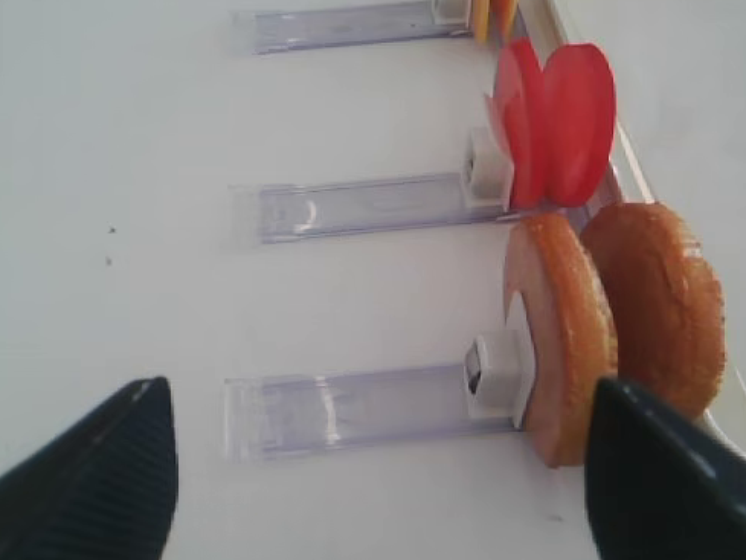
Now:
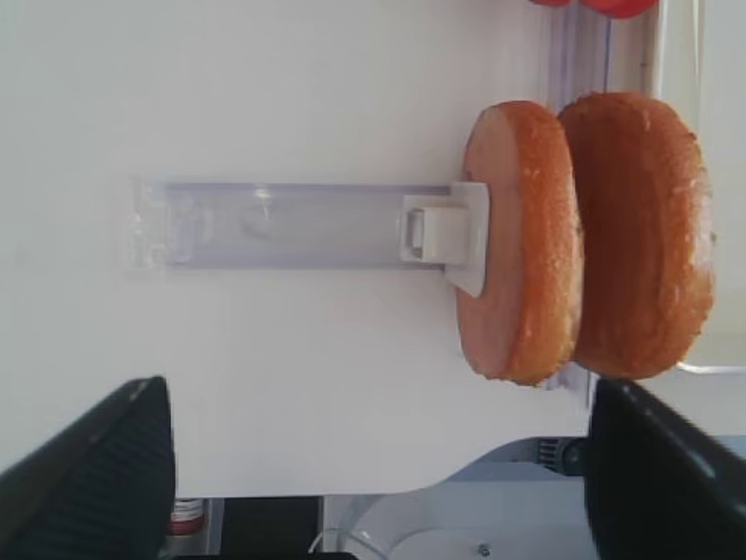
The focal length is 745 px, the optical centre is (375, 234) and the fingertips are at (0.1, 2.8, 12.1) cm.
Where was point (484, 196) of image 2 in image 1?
[520, 304]
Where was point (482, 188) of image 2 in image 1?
[518, 298]
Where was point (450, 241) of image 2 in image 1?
[503, 354]
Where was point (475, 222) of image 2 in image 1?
[520, 334]
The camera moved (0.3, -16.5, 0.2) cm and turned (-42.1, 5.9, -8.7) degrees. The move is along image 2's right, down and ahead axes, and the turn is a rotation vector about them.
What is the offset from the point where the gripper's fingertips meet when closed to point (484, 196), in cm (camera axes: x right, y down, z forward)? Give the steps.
Match in image 1: (520, 304)
Lens distortion: small
Without the rotation = (520, 304) rotated by (42.1, -5.9, 8.7) degrees = (496, -293)
Parallax in y = -293 − 196 = -489 px
Pixels from centre = -293 − 234 = -527 px
Depth = (focal length × move down − pixels from centre × move ahead) / parallax = (745 × (-16.5) − (-527) × 0.2) / (-489) = (-12292.5 − (-105.4)) / (-489) = -12187.1 / (-489) = 24.9 cm
Right of the camera = (x − centre x) × depth / focal length = (484 − 375) × 24.9 / 745 = 3.6 cm
Down from the camera = (y − centre y) × depth / focal length = (196 − 234) × 24.9 / 745 = -1.3 cm
From the fingertips = (right, down, depth) − fingertips = (3.6, -1.3, 24.9) − (0.1, 2.8, 12.1) = (3.5, -4.1, 12.8) cm
Between the fingers? no
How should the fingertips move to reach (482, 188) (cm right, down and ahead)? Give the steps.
Match in image 1: (518, 298)
Lens distortion: small
Without the rotation = (518, 298) rotated by (42.1, -5.9, 8.7) degrees = (496, -302)
Parallax in y = -302 − 188 = -490 px
Pixels from centre = -302 − 234 = -536 px
Depth = (focal length × move down − pixels from centre × move ahead) / parallax = (745 × (-16.5) − (-536) × 0.2) / (-490) = (-12292.5 − (-107.2)) / (-490) = -12185.3 / (-490) = 24.9 cm
Right of the camera = (x − centre x) × depth / focal length = (482 − 375) × 24.9 / 745 = 3.6 cm
Down from the camera = (y − centre y) × depth / focal length = (188 − 234) × 24.9 / 745 = -1.5 cm
From the fingertips = (right, down, depth) − fingertips = (3.6, -1.5, 24.9) − (0.1, 2.8, 12.1) = (3.5, -4.3, 12.8) cm
Between the fingers? no
